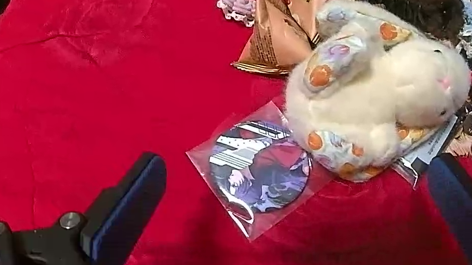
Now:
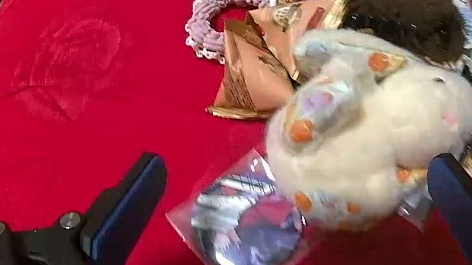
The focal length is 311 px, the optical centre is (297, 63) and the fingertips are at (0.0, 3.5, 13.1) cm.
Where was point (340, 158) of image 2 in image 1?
[350, 104]
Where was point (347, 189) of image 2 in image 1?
[353, 133]
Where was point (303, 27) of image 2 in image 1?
out of view
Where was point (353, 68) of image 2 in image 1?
[367, 31]
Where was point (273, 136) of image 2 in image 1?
[293, 83]
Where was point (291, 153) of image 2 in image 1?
[309, 96]
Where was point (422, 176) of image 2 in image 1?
[417, 137]
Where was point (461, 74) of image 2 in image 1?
[458, 53]
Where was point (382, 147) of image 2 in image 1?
[386, 101]
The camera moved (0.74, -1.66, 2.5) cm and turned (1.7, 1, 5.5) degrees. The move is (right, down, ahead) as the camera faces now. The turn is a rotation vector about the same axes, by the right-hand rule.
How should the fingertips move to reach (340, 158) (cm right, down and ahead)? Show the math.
Same point in image 1: (350, 104)
Lens distortion: small
Without the rotation = (350, 104) rotated by (-1.7, -1, -5.5) degrees = (349, 108)
Shift in y = 108 − 158 = -50 px
Pixels from centre = 108 − 63 = 45 px
Depth = (focal length × move down − pixels from centre × move ahead) / shift = (311 × (-1.66) − 45 × 2.5) / (-50) = (-516.26 − 112.5) / (-50) = -628.76 / (-50) = 12.6 cm
Right of the camera ≈ 1.8 cm
Down from the camera ≈ 4.0 cm
Offset = (right, down, depth) − fingertips = (1.8, 4.0, 12.6) − (0.0, 3.5, 13.1) = (1.8, 0.5, -0.5) cm
Would the fingertips close on that exact spot? yes
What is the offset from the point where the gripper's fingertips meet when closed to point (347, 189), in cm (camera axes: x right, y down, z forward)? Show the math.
Same point in image 1: (353, 133)
Lens distortion: too large to triangulate
Depth ≈ 12.0 cm
Right of the camera ≈ 2.1 cm
Down from the camera ≈ 5.2 cm
Offset = (right, down, depth) − fingertips = (2.1, 5.2, 12.0) − (0.0, 3.5, 13.1) = (2.1, 1.7, -1.1) cm
Would the fingertips close on that exact spot? maybe
